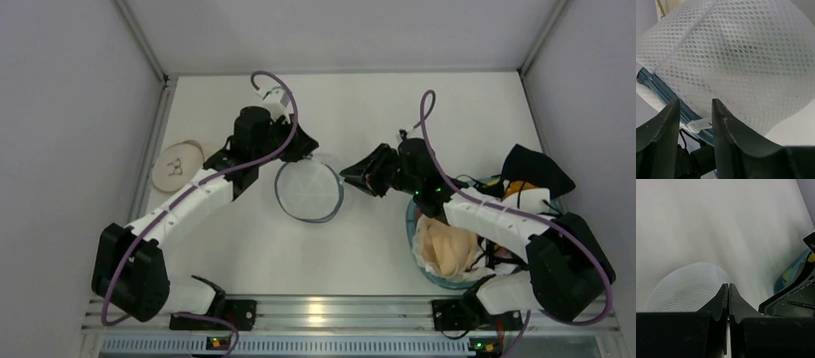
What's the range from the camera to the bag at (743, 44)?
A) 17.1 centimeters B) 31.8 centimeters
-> A) 17.1 centimeters
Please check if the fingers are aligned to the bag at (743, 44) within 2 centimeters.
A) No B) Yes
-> A) No
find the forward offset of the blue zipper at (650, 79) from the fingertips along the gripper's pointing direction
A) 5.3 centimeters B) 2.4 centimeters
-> B) 2.4 centimeters
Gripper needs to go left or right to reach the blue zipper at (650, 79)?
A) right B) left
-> B) left
